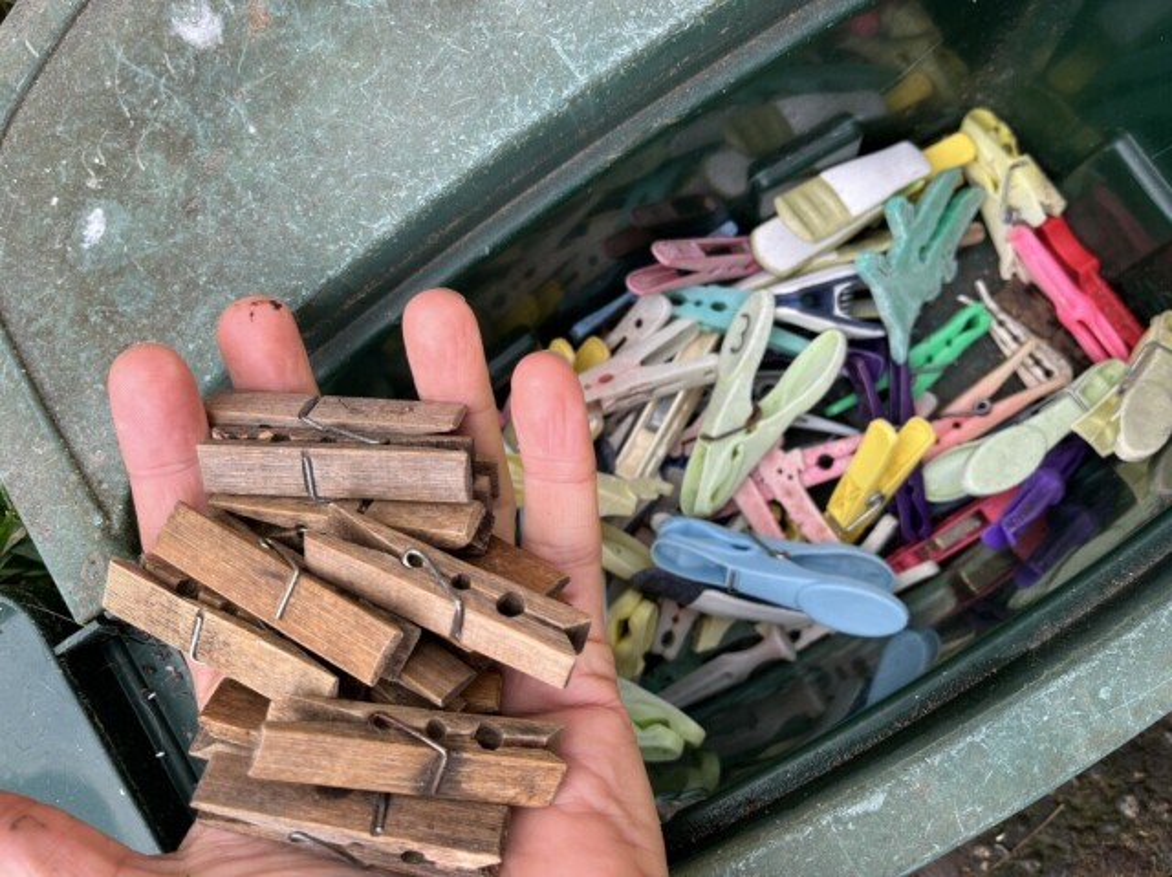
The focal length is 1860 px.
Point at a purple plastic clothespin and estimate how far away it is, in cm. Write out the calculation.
Position in the image: (912, 486)
Endpoints: (898, 363), (916, 541)
Span in the image = sqrt((916 - 898)^2 + (541 - 363)^2) = 179 px
Physical span: about 6.0 cm
Depth = focal length * physical span / span in the image = 1860 * 6.0 / 179 = 62.3 cm
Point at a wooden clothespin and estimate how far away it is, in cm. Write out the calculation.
Position in the image: (407, 751)
Endpoints: (260, 736), (564, 766)
Span in the image = sqrt((564 - 260)^2 + (766 - 736)^2) = 305 px
Physical span: about 7.8 cm
Depth = focal length * physical span / span in the image = 1860 * 7.8 / 305 = 47.6 cm
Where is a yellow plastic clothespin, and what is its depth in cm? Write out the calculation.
Position in the image: (1008, 185)
Endpoints: (984, 108), (1028, 281)
Span in the image = sqrt((1028 - 984)^2 + (281 - 108)^2) = 179 px
Physical span: about 6.2 cm
Depth = focal length * physical span / span in the image = 1860 * 6.2 / 179 = 64.4 cm
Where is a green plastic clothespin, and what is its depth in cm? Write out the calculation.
Position in the image: (746, 416)
Endpoints: (689, 513), (830, 330)
Span in the image = sqrt((830 - 689)^2 + (513 - 330)^2) = 231 px
Physical span: about 7.6 cm
Depth = focal length * physical span / span in the image = 1860 * 7.6 / 231 = 61.2 cm
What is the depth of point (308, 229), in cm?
54.4
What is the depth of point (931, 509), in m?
0.64
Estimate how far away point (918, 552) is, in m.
0.62
